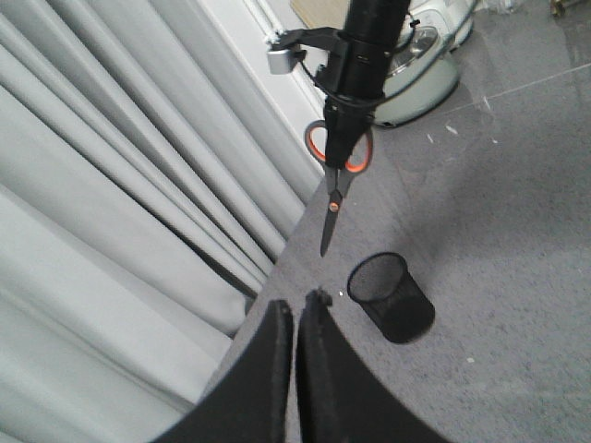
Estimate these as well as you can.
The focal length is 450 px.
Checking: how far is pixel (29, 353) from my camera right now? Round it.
60cm.
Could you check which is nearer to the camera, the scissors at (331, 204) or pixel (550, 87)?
The scissors at (331, 204).
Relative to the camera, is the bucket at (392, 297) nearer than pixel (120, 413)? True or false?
True.
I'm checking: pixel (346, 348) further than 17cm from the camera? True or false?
False.
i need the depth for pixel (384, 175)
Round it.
99cm.
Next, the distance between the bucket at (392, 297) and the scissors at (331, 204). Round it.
14cm.
